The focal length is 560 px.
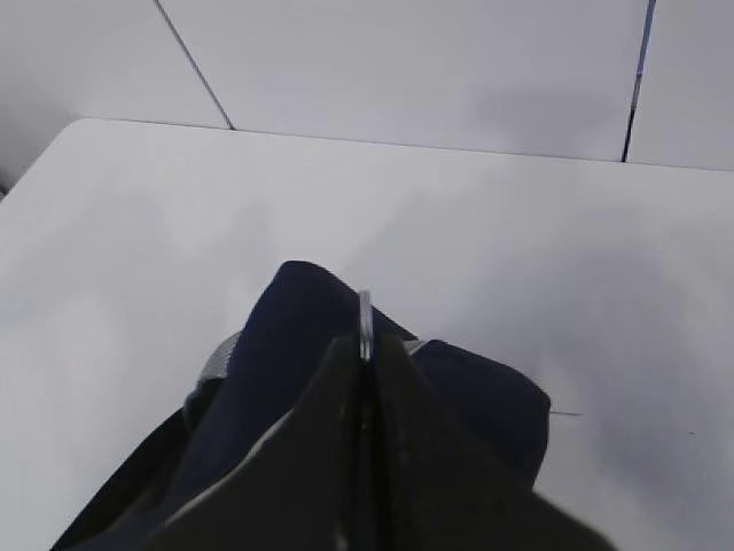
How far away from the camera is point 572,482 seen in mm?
347

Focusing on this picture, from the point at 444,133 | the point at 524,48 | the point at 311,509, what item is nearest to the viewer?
the point at 311,509

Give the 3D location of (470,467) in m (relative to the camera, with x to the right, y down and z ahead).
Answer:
(0.013, 0.027, 0.072)

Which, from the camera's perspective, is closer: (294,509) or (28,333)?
(294,509)

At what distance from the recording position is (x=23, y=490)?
0.434 meters

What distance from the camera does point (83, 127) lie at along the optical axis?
71.7cm

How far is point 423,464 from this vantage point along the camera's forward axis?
0.239 ft

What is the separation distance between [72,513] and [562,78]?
18.87 inches

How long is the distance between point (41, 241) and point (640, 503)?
1.981 ft

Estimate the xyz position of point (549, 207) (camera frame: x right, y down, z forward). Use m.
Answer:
(0.149, -0.039, 0.465)

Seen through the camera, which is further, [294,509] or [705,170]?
[705,170]

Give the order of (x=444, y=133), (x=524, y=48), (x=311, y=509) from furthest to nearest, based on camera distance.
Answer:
1. (x=444, y=133)
2. (x=524, y=48)
3. (x=311, y=509)

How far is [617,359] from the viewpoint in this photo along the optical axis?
381 millimetres

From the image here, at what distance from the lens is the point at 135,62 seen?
58.5cm

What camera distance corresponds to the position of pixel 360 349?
108mm

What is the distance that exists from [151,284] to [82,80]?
0.931 feet

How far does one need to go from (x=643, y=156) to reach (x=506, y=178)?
0.355 ft

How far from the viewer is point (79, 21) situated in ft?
1.817

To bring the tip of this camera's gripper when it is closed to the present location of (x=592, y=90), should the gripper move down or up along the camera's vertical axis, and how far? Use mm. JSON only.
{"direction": "up", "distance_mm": 146}

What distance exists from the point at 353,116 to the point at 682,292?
12.43 inches

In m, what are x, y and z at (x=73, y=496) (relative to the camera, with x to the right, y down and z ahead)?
(-0.219, 0.179, 0.421)

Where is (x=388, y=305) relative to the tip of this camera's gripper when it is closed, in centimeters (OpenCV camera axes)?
(1.6, 1.6, 33.2)

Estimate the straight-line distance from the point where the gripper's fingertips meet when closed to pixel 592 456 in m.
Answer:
0.288

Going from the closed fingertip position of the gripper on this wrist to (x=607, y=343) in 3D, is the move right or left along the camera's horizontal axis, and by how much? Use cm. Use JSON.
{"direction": "right", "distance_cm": 16.4}

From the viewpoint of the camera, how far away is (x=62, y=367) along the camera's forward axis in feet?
1.642

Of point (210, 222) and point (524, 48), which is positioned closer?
point (524, 48)

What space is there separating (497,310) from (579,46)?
0.194 metres
